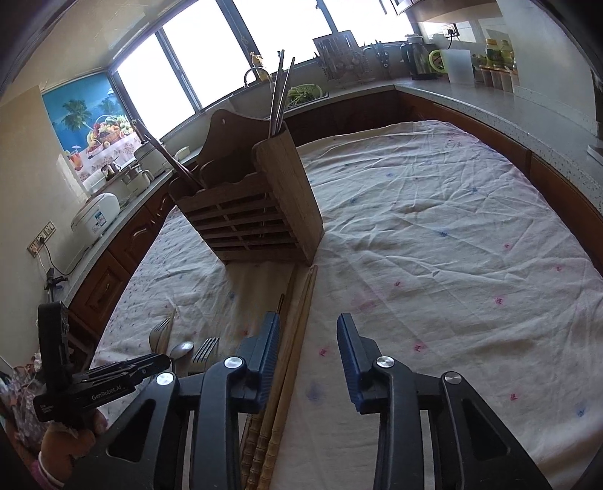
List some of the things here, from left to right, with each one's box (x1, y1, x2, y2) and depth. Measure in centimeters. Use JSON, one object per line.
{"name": "white rice cooker", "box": [134, 142, 171, 178], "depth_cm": 135.8}
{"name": "silver fork", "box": [149, 317, 170, 353], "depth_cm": 24.7}
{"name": "wooden utensil holder", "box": [169, 110, 324, 265], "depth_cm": 20.9}
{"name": "silver spoon", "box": [169, 341, 194, 377], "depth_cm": 22.0}
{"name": "silver fork", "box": [188, 337, 220, 375], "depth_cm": 20.8}
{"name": "wooden chopstick", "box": [268, 49, 285, 138], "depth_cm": 18.3}
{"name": "green vegetable", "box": [288, 84, 322, 107], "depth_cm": 115.7}

